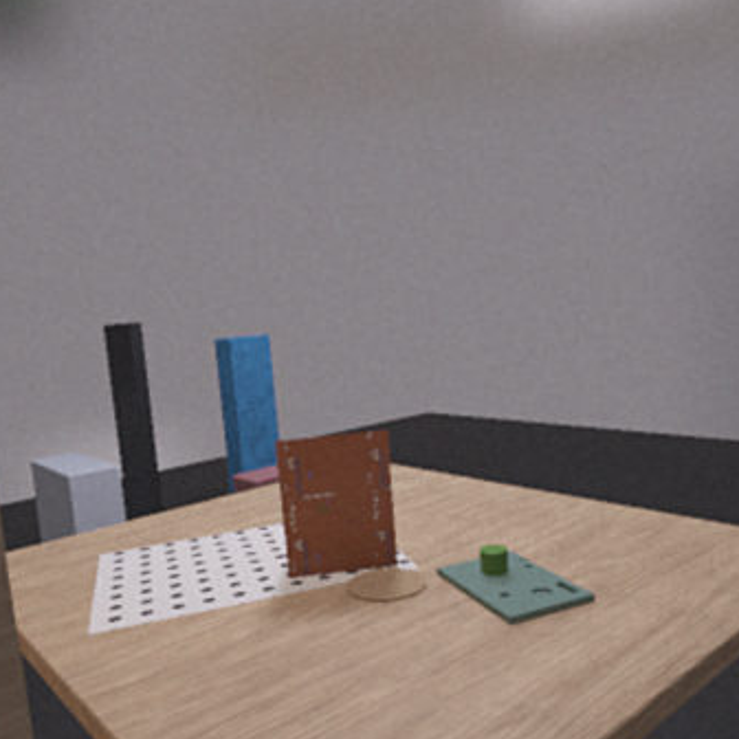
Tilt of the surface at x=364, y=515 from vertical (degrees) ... 0°
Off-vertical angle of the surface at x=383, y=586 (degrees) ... 90°
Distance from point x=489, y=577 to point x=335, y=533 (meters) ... 0.213 metres
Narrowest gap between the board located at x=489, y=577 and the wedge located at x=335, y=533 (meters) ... 0.066 metres
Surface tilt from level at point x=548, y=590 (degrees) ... 1°
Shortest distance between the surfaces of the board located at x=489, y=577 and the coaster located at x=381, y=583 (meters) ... 0.019 metres
